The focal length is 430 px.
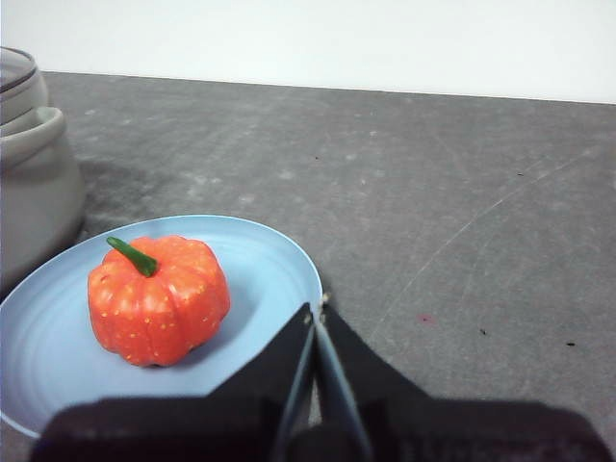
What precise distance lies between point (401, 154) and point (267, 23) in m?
0.375

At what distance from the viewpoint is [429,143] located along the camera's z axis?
21.34 inches

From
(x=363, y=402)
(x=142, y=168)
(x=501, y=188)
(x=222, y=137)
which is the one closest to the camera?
(x=363, y=402)

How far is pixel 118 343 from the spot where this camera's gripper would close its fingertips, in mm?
156

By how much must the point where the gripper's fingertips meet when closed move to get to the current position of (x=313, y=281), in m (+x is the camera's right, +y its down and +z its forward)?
(-0.002, 0.009, 0.160)

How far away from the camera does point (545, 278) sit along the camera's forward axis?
326 mm

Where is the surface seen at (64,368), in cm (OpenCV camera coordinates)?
(-14.9, 8.2, 25.9)

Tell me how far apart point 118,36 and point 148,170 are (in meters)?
0.456

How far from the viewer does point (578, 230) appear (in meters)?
0.379

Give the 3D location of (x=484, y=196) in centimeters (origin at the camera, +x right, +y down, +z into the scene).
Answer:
(16.7, -3.3, 43.0)

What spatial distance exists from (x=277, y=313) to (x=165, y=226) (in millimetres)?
127

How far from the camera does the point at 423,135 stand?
22.32 inches

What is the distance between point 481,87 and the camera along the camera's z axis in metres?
0.700

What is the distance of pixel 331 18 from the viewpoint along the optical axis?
0.698 metres

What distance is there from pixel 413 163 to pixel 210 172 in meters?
0.229

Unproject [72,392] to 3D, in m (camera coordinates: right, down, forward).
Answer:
(-0.137, 0.092, 0.245)

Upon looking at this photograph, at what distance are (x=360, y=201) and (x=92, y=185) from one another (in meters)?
0.279

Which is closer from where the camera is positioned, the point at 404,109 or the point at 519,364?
the point at 519,364

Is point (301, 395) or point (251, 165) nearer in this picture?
point (301, 395)

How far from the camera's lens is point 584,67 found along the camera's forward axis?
649 mm

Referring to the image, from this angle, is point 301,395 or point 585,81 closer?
point 301,395

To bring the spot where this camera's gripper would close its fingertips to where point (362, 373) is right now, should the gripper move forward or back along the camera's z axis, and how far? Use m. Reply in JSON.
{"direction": "back", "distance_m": 0.047}

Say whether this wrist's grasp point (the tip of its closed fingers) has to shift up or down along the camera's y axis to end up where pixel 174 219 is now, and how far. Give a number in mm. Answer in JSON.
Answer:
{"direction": "up", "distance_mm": 34}

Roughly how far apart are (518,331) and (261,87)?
24.08 inches

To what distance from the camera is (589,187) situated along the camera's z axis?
0.443 m

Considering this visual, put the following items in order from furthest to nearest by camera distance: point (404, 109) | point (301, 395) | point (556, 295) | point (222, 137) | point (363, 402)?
1. point (404, 109)
2. point (222, 137)
3. point (556, 295)
4. point (301, 395)
5. point (363, 402)

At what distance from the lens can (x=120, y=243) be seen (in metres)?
0.241
